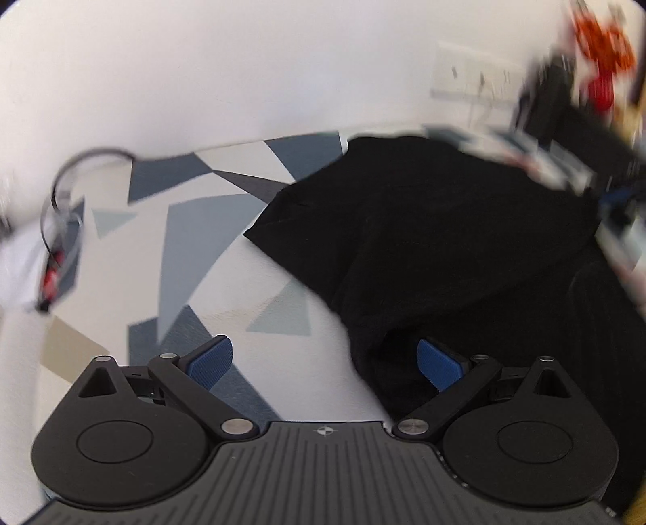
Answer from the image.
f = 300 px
The distance of the black long-sleeved garment at (444, 242) from the geometric-patterned cloth at (202, 250) is about 209mm.
Measured from the camera, the closer of the geometric-patterned cloth at (202, 250) and pixel (356, 293) is pixel (356, 293).
The estimated depth of the black long-sleeved garment at (444, 242) from the camera is 249mm.
The distance from the camera to pixel (76, 325) is 185mm.
